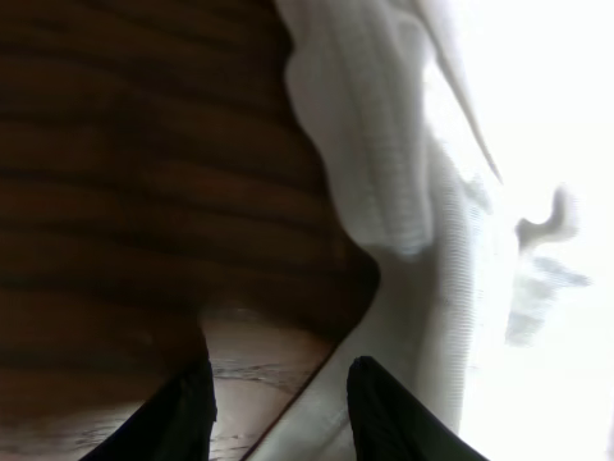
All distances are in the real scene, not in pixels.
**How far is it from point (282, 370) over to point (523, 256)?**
77 millimeters

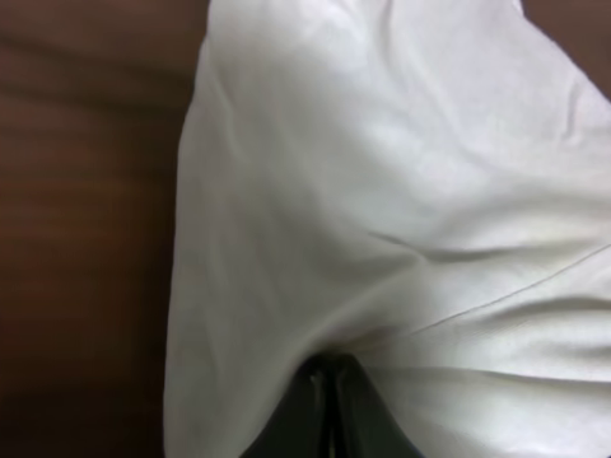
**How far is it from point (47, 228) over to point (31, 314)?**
20 millimeters

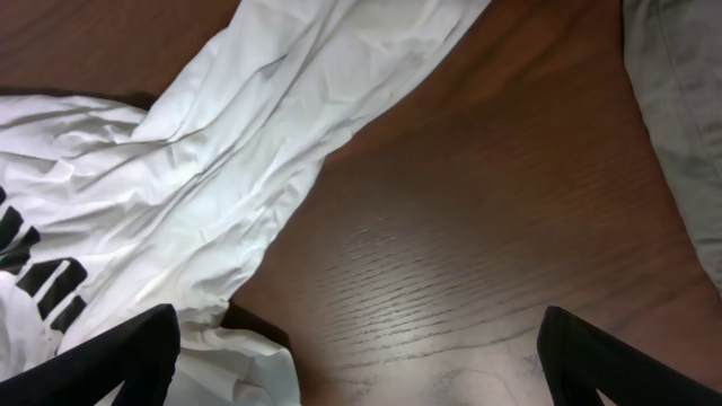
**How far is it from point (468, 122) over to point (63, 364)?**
230 millimeters

